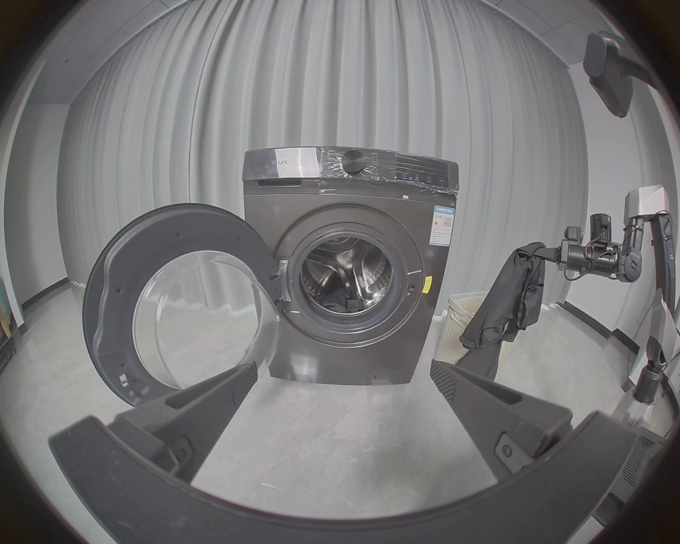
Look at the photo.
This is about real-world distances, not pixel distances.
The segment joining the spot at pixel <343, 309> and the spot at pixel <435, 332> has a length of 0.725 m.
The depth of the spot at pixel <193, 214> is 0.260 m.
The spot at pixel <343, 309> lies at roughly 0.689 m from the camera.
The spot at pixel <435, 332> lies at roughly 1.041 m from the camera.
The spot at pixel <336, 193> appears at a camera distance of 0.448 m.
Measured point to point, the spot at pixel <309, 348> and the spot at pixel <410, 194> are 0.584 m apart.
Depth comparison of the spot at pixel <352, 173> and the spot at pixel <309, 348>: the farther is the spot at pixel <309, 348>.
